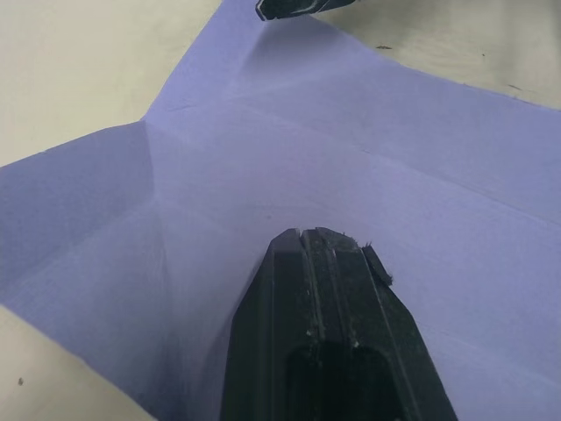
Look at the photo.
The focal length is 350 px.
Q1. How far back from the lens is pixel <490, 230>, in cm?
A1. Maybe 10.1 centimetres.

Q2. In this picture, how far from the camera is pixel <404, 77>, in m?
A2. 0.123 metres, roughly.

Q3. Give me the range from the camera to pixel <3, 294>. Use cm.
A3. Depth: 7.1 centimetres.

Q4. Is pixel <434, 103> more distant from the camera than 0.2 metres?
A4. No

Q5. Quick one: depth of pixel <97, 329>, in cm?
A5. Estimated at 7.6 centimetres.

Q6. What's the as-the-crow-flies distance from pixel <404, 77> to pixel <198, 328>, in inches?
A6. Close to 4.2 inches.

